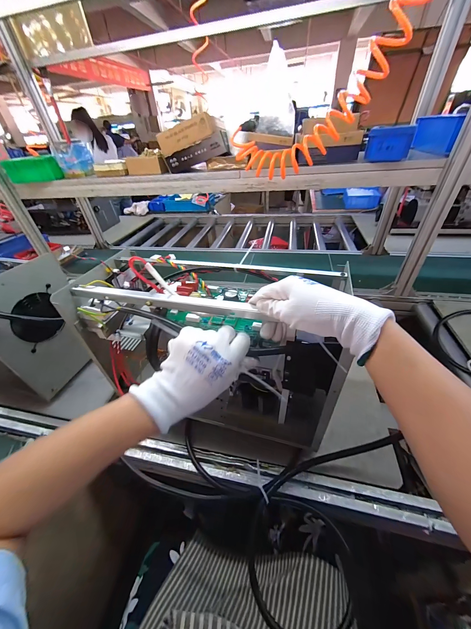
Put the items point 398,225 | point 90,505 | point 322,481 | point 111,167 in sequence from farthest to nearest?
point 398,225, point 111,167, point 90,505, point 322,481

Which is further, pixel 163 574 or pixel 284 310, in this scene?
pixel 163 574

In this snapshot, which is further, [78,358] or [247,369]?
[78,358]

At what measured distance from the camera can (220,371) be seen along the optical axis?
0.814 ft

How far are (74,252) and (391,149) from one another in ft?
4.79

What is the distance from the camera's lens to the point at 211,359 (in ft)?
0.81

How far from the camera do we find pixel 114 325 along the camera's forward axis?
0.41 m

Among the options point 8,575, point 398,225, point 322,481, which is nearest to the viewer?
point 8,575

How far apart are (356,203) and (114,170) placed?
1.46 metres

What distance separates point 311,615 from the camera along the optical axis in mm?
410

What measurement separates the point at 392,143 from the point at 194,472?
0.90 meters

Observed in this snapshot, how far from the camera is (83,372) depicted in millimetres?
619

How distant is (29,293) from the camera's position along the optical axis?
489 mm

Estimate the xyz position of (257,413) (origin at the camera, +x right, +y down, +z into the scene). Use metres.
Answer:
(0.047, 0.213, 0.491)

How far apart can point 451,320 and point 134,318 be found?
879 mm

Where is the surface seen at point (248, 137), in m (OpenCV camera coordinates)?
(0.039, -0.519, 0.665)

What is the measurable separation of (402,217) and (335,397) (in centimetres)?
140.0

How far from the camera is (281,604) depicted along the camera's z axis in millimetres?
420

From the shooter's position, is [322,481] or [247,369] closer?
[247,369]

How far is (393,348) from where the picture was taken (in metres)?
0.19

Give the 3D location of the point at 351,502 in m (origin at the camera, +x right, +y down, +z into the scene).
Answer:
(0.196, 0.318, 0.384)

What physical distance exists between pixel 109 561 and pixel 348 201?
2.05 m

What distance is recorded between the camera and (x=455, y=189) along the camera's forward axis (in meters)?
0.59
